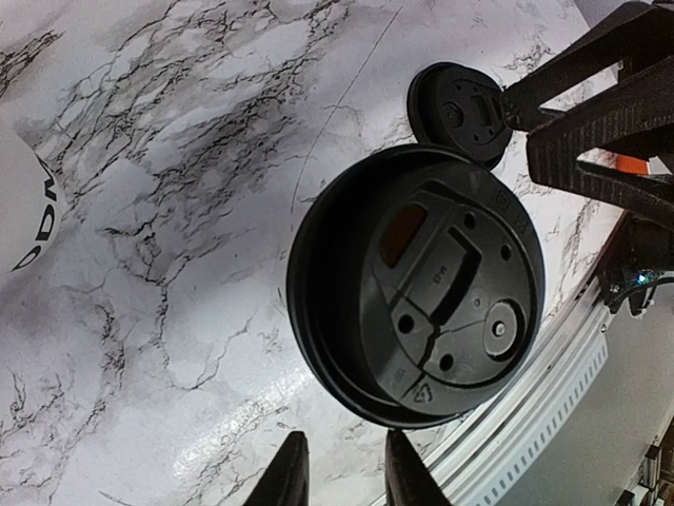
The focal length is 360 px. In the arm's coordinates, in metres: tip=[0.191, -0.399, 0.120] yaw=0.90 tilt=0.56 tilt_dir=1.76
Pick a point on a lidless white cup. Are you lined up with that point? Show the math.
Lidless white cup: at (36, 221)
Spot straight below the gripper: (273, 353)
Offset right in the picture ≈ -0.118 m
Offset up in the picture ≈ 0.073 m
Picture right, in the arm's axes = (cos(yaw), sin(yaw)) = (cos(0.90), sin(0.90)) = (0.622, 0.783)
Picture up, in the arm's axes = (-sin(yaw), cos(yaw)) = (-0.783, 0.622)
Move = offset right * picture right + offset up * picture up = -0.118 * (0.622, 0.783) + 0.073 * (-0.783, 0.622) = (-0.131, -0.047) m
Target = tip + move = (0.191, -0.399) + (-0.131, -0.047) = (0.060, -0.446) m
Distance to move = sqrt((-0.131)^2 + (-0.047)^2) = 0.139 m
Lined up (within 0.02 m)? 0.139 >= 0.02, so no
